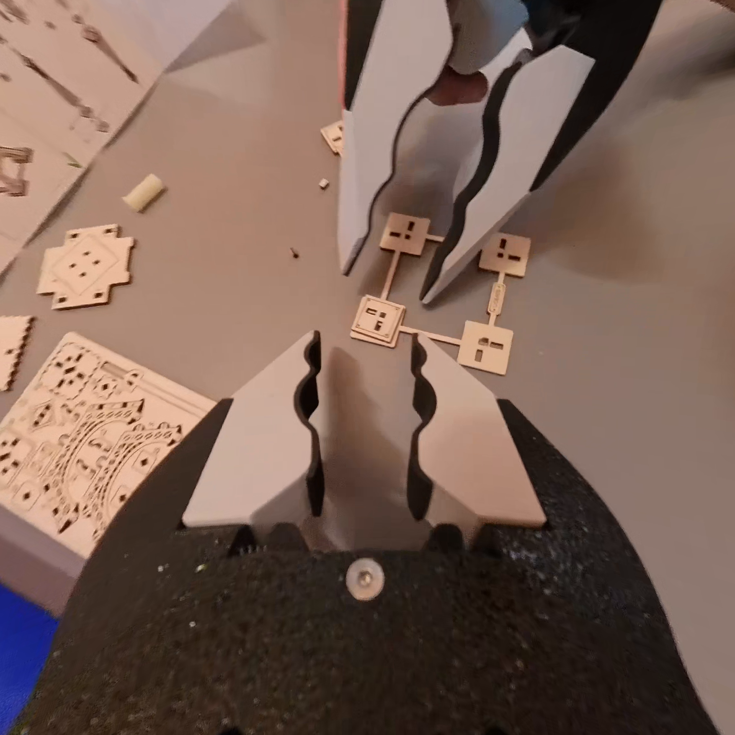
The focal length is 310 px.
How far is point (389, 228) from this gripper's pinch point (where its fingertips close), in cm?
8.0

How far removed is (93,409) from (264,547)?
166mm

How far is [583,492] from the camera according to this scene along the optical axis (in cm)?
6.8

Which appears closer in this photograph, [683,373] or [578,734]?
[578,734]

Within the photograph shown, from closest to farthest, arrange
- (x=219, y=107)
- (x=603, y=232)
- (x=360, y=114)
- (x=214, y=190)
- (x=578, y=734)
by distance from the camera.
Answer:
(x=578, y=734), (x=360, y=114), (x=603, y=232), (x=214, y=190), (x=219, y=107)

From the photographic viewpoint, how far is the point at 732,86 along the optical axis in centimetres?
20.0

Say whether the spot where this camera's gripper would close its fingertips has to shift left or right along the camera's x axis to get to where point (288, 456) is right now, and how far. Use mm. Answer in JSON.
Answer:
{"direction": "left", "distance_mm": 19}

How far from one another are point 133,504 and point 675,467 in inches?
8.25

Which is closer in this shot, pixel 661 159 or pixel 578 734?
pixel 578 734

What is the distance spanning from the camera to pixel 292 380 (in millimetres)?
101

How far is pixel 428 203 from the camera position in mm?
194

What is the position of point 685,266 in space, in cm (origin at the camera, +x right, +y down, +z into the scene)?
(17.5, -5.6, 17.0)

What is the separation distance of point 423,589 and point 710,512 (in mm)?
172

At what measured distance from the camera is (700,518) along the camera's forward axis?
0.138m

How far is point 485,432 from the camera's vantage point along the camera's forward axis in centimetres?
8.3

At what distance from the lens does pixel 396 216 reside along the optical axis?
0.190 meters

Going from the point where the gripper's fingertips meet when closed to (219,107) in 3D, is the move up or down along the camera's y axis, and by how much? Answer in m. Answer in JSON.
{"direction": "up", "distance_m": 0.179}

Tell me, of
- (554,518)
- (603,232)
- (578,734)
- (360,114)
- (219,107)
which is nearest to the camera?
(578,734)

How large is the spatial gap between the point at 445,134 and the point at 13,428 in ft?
1.030

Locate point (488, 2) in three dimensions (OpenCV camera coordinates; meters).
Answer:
(0.046, -0.140, 0.118)

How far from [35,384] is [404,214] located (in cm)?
23.7

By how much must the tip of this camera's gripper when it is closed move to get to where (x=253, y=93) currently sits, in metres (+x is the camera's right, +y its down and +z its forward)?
(-0.085, -0.191, 0.078)

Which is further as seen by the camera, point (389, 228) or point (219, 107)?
point (219, 107)

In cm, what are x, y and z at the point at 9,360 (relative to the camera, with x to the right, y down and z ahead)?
(-20.9, -0.4, 18.0)

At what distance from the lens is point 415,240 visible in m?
0.185

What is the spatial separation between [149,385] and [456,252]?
0.176 metres

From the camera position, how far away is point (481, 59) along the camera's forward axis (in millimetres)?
135
